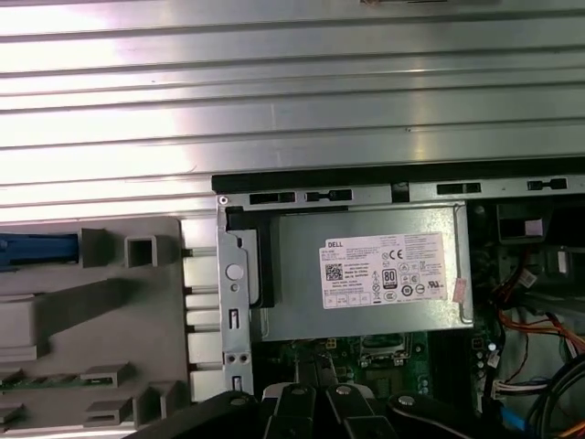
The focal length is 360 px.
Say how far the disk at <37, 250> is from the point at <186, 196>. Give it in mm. 141 millimeters
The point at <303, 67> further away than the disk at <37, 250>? yes
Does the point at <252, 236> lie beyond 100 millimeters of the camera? yes
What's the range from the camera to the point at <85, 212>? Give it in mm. 377 millimeters
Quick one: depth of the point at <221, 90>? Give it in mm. 383 millimeters
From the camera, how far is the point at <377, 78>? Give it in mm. 385 millimeters
